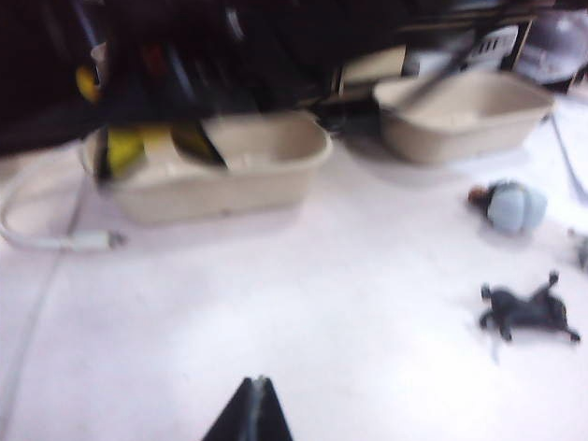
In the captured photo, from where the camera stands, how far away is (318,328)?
25.3 centimetres

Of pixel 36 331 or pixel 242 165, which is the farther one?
pixel 242 165

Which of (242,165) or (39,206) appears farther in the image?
(242,165)

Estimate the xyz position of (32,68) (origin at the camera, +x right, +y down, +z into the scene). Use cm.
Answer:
(-20.1, -11.6, 33.0)

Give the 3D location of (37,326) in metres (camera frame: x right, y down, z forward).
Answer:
(-0.147, 0.061, 0.247)

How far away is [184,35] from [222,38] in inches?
0.54

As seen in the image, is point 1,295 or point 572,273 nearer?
point 1,295

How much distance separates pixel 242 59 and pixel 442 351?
7.53 inches

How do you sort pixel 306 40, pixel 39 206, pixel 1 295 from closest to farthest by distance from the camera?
1. pixel 306 40
2. pixel 1 295
3. pixel 39 206

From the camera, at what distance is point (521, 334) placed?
25.6 cm

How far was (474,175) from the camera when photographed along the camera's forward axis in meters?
0.398

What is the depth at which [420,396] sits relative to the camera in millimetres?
222

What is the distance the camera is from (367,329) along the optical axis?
0.255 m

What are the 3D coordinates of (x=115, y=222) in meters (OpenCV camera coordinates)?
(-0.134, 0.002, 0.321)

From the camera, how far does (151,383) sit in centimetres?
22.3

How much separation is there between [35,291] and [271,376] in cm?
15.8

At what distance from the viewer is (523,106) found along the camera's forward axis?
44.5cm

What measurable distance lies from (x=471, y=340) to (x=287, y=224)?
151 millimetres

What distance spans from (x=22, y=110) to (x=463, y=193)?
1.211ft

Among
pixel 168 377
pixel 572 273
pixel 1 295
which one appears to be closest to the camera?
pixel 168 377

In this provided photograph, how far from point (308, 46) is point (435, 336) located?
0.181 metres

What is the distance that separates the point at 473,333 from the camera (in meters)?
0.256

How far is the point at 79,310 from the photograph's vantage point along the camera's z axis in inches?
10.12
